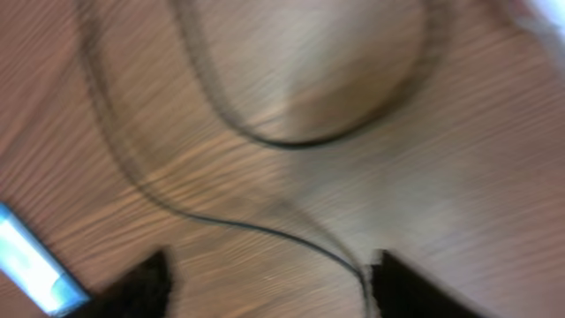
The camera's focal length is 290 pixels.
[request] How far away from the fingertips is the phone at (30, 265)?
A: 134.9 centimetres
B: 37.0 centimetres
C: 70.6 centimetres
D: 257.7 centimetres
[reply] B: 37.0 centimetres
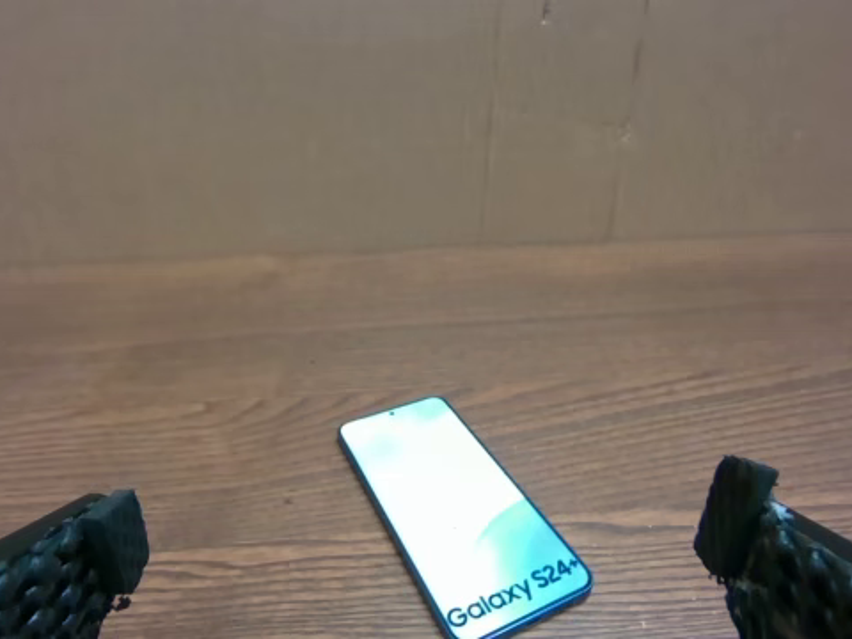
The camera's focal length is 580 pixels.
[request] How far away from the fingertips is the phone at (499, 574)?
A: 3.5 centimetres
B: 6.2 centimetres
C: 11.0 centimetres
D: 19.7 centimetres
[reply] D: 19.7 centimetres
